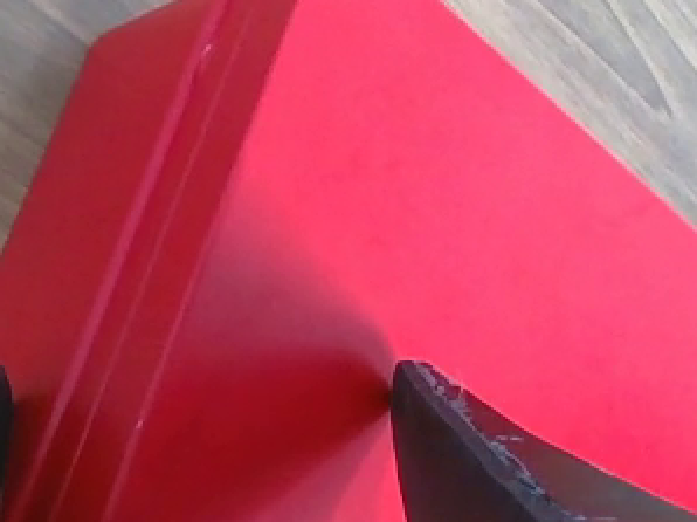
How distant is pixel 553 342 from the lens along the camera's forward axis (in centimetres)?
18.2

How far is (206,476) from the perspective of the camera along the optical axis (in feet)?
0.43

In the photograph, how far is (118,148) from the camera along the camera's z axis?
0.518 feet

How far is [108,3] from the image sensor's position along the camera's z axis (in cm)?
20.0

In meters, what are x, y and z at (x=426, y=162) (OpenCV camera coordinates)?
(0.012, -0.017, 0.158)

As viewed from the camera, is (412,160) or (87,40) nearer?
(412,160)

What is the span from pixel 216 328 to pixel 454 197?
0.05 metres

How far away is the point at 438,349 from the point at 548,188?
40 mm

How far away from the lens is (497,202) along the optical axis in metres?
0.17

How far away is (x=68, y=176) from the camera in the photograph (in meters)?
0.17

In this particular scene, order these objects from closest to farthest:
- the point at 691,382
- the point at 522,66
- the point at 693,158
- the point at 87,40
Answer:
the point at 87,40
the point at 691,382
the point at 522,66
the point at 693,158

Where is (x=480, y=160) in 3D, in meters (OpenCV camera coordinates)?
(0.022, -0.018, 0.166)

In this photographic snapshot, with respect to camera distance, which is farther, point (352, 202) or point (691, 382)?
point (691, 382)

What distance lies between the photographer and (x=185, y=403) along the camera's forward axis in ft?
0.42

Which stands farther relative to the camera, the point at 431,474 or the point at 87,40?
the point at 87,40

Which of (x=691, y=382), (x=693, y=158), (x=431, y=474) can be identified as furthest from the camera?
(x=693, y=158)

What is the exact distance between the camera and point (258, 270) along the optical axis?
0.14 m

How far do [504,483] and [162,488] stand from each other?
0.05 m

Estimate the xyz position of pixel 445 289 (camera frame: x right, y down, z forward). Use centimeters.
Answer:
(1.6, 0.4, 16.2)

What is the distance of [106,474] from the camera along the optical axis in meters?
0.12

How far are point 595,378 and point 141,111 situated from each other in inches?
4.10

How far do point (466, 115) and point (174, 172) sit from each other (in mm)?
53

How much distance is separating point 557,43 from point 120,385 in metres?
0.22
